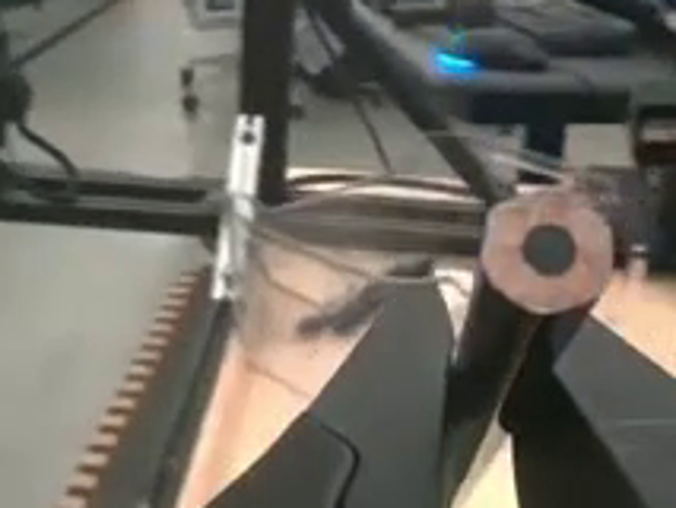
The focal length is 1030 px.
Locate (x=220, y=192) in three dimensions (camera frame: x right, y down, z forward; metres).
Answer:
(-0.099, -0.054, 0.883)

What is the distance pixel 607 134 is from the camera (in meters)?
1.19

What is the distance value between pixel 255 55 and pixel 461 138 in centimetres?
17.6

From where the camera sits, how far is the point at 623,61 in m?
1.23

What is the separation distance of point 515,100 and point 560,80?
0.06 m

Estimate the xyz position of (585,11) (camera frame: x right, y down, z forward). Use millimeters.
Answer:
(328, -322, 1330)

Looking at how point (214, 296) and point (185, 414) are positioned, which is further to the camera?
point (214, 296)

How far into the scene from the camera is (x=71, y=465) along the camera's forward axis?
2045 millimetres

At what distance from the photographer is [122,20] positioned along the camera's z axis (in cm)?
517.0

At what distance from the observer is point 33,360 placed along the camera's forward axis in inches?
93.76

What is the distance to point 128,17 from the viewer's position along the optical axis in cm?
518.0

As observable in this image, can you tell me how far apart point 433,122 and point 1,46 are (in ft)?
1.16

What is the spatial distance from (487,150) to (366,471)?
761mm

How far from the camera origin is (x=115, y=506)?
493mm

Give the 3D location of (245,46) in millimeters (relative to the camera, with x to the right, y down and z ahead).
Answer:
(-71, -162, 792)

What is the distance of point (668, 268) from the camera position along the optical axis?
0.86 meters

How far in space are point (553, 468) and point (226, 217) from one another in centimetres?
71.0

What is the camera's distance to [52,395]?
226.4 cm

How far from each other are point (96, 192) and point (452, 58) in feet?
1.54
